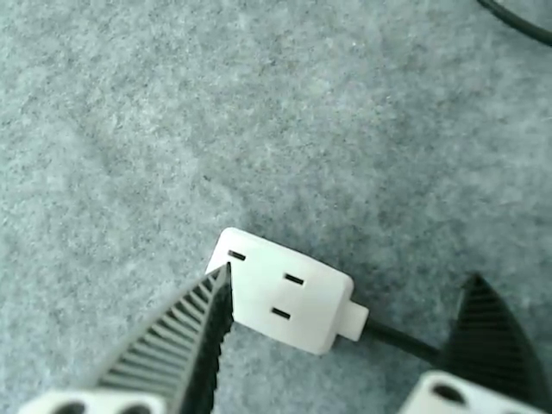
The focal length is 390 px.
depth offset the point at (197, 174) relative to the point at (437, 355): 4.3cm
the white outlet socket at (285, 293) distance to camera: 12.9cm
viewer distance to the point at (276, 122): 16.6cm
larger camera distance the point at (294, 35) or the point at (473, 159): the point at (294, 35)
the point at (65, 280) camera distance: 17.5cm
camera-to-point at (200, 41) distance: 18.4cm
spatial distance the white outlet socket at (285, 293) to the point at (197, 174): 6.9cm
